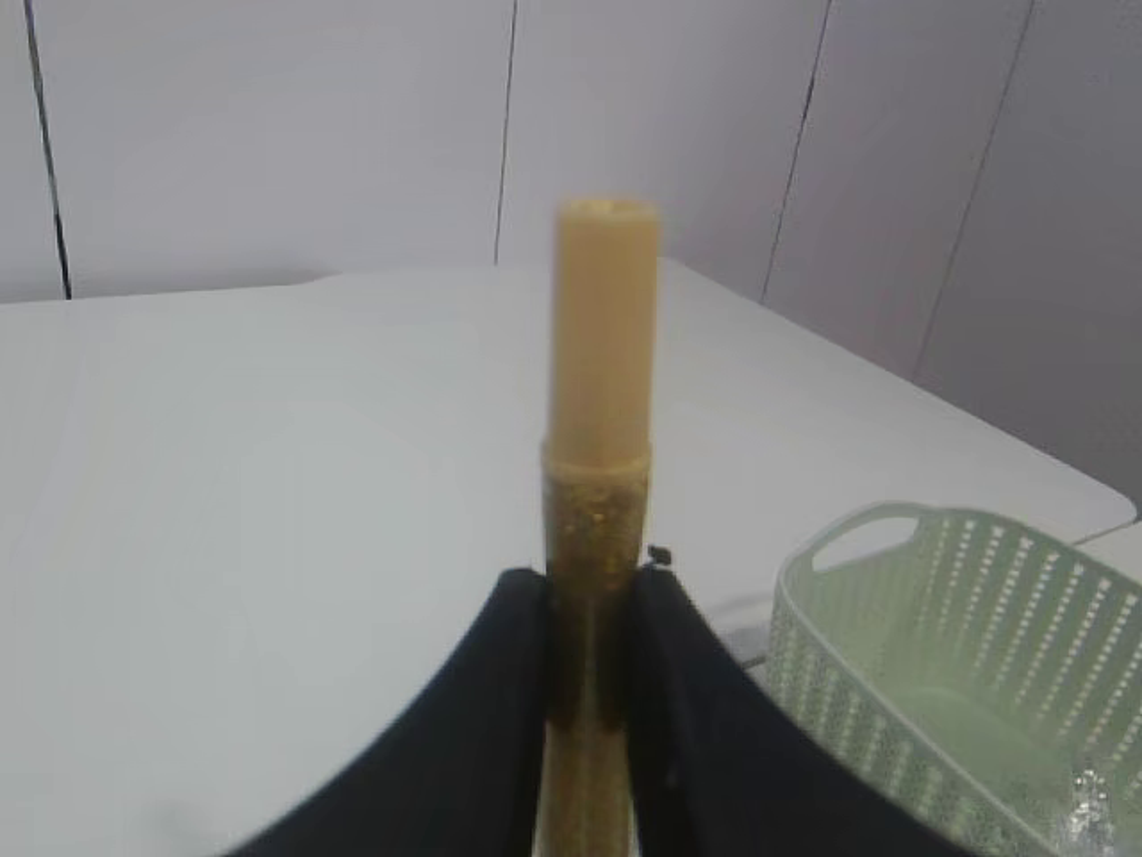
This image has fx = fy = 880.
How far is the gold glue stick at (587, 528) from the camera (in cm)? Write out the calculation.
Actual size ~ 1.3 cm
Opposite edges: (545, 527), (644, 530)
Apparent size = sqrt((644 - 545)**2 + (530 - 527)**2) = 99 px
Depth = focal length * actual size / apparent size = 880 * 1.3 / 99 = 11.6 cm
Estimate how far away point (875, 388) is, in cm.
76.4
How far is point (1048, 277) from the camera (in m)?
1.210
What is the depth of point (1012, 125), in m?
1.229
